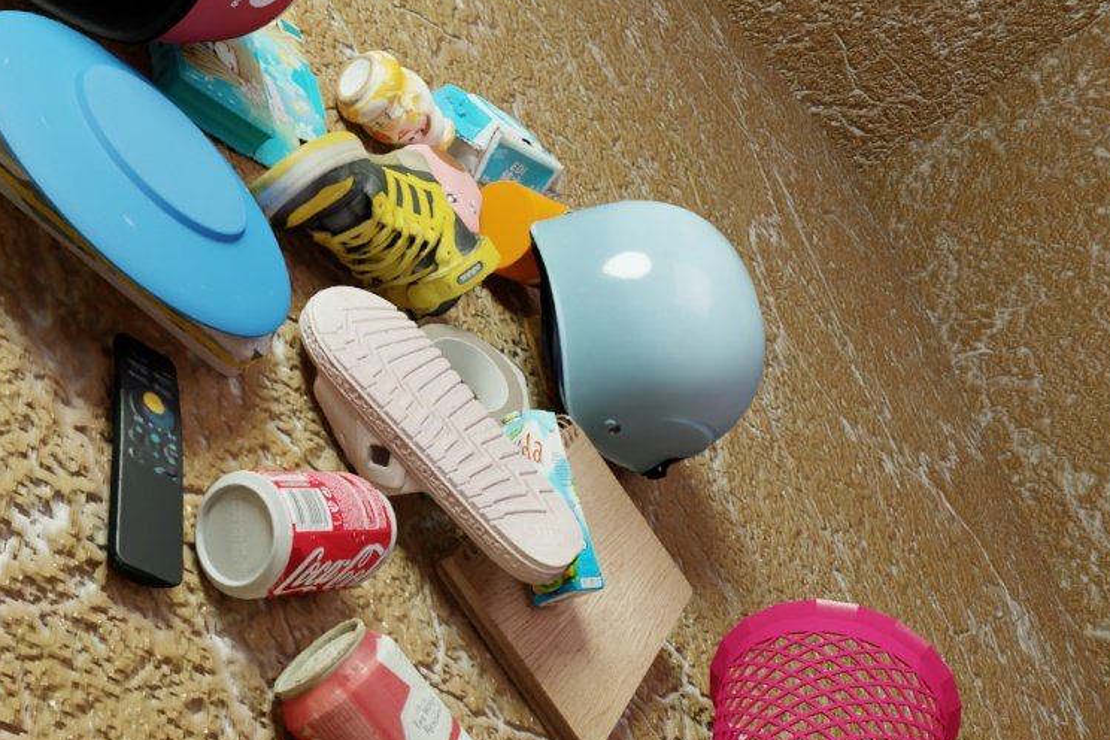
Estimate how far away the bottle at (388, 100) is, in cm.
113.9
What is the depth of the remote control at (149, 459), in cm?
68.5
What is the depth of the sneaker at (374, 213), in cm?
95.0
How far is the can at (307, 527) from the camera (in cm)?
71.6
